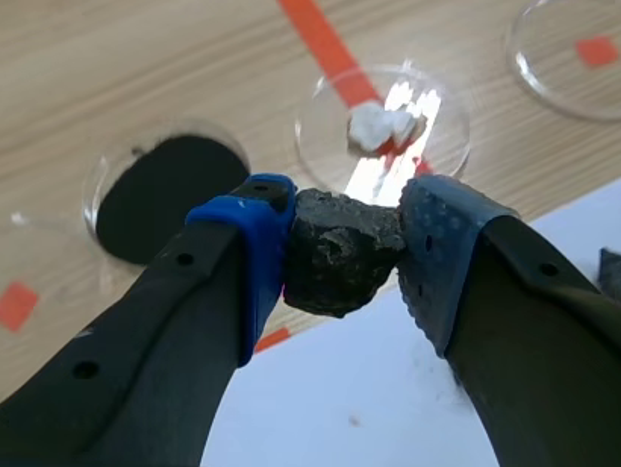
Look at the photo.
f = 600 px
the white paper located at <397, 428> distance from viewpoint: 0.26 meters
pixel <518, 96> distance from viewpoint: 0.32 meters
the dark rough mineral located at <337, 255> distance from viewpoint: 0.12 meters
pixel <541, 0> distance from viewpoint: 0.35 meters
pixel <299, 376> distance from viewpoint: 0.27 meters
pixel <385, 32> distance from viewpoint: 0.35 meters
